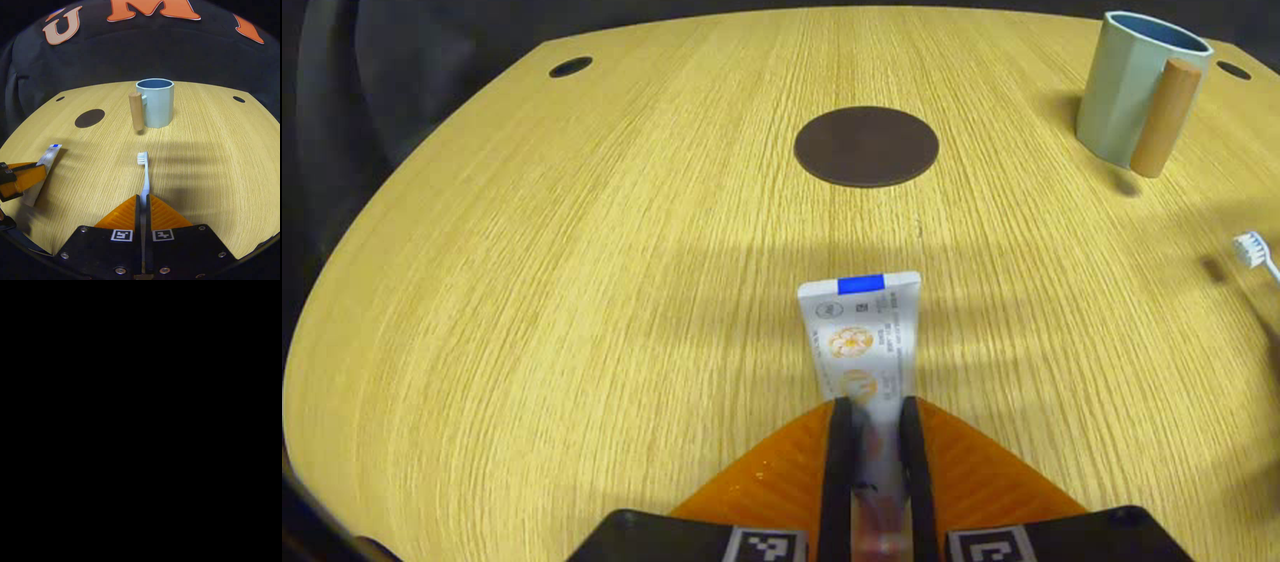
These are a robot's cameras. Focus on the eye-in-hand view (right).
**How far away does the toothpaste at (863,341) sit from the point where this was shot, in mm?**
134mm

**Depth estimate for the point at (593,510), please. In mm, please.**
157mm

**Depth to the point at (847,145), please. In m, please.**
0.285m

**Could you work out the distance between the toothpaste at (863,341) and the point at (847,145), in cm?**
19.4cm

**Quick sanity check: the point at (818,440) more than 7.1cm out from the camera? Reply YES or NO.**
YES

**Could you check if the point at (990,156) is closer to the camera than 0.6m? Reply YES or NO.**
YES

